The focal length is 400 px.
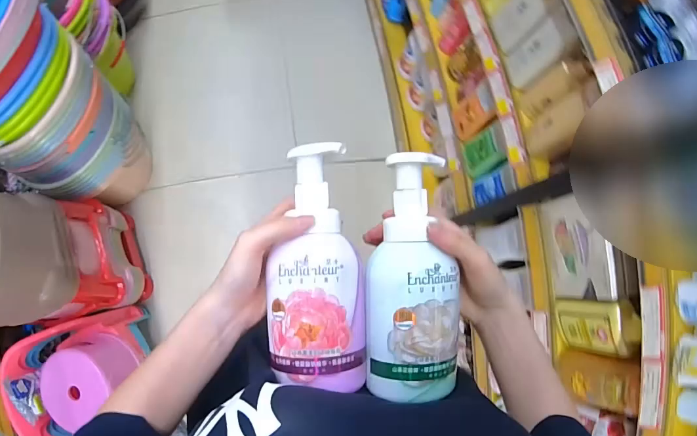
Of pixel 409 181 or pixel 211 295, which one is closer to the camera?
pixel 211 295

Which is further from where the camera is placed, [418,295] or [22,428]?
[22,428]

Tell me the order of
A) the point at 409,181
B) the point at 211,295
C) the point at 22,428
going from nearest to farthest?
the point at 211,295, the point at 409,181, the point at 22,428

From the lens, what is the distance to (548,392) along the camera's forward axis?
0.314 meters

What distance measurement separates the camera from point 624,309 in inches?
18.37

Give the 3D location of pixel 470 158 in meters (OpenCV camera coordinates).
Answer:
(0.284, -0.146, 0.906)

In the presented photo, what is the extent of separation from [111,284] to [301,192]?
2.824ft

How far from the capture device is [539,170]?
650mm

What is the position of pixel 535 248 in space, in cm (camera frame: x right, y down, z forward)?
(33.3, 4.1, 66.1)

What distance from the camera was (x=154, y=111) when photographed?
1.371 m

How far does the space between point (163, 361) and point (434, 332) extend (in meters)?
0.219

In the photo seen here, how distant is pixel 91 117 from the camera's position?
780mm

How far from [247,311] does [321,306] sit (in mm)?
66

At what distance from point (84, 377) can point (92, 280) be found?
0.237 metres

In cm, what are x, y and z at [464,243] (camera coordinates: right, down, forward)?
(8.8, 1.7, 29.8)

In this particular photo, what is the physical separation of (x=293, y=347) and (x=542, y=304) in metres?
0.526

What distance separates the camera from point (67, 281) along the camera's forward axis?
2.258 feet

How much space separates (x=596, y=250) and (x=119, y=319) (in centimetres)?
118.4

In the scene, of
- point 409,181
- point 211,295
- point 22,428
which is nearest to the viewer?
point 211,295

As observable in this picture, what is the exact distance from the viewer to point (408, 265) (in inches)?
11.70

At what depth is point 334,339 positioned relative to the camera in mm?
286

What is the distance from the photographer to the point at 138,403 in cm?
27.6

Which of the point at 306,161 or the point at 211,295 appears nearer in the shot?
the point at 211,295
